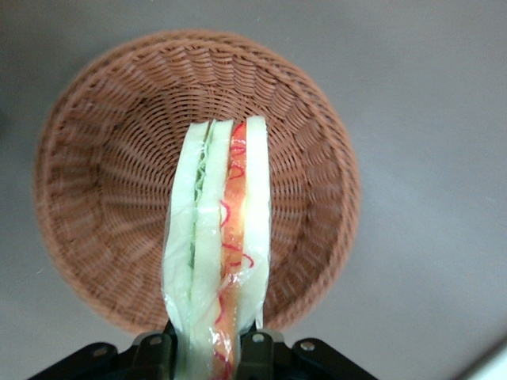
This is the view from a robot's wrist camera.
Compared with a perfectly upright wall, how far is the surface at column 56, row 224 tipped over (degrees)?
34
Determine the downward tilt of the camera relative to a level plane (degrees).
79
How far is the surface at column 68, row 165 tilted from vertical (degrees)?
27
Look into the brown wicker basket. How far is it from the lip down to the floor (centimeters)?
4.5
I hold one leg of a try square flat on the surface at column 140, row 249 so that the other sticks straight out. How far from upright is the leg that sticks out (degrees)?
4
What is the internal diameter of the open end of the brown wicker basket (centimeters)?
26.6
